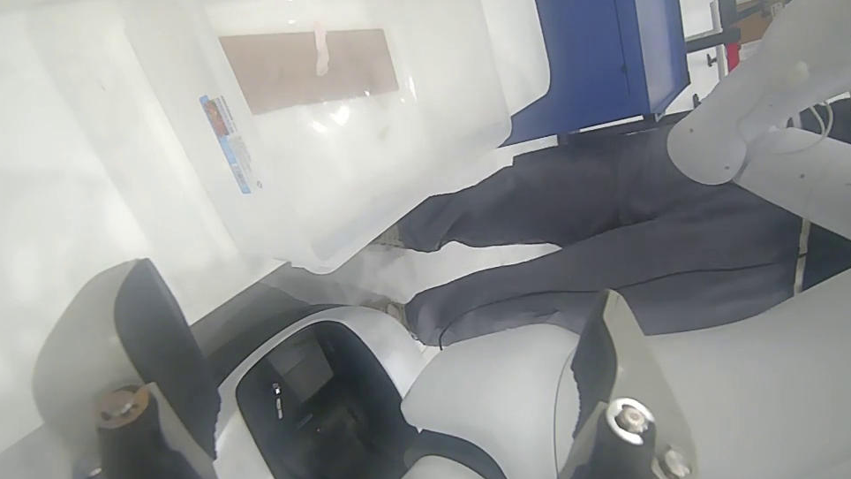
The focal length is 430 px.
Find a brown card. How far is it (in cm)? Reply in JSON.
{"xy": [274, 66], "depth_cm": 34.3}
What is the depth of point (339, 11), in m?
0.396
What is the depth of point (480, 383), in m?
0.439
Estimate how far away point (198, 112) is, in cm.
25.3
